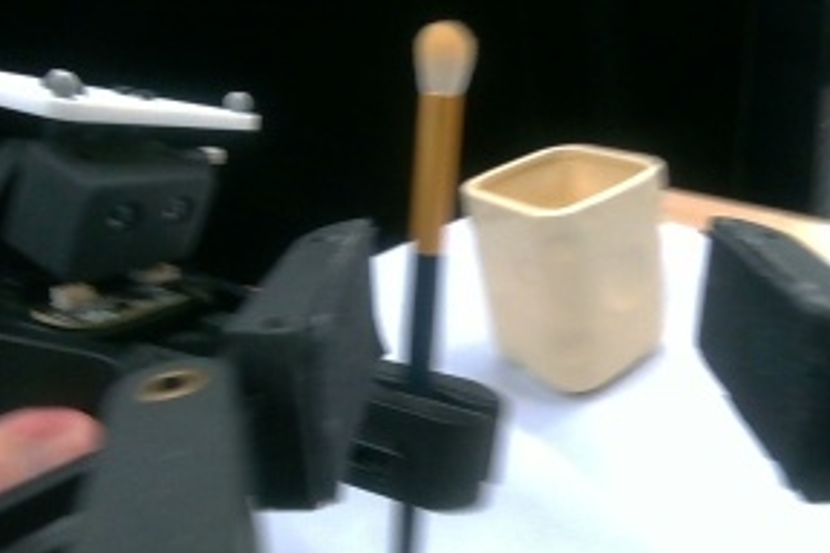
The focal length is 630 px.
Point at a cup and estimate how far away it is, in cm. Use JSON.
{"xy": [560, 234], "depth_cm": 28.6}
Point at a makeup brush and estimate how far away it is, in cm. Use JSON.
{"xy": [439, 148], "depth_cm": 14.1}
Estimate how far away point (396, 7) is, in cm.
87.6
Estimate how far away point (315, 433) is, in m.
0.078
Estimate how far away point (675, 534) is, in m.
0.255
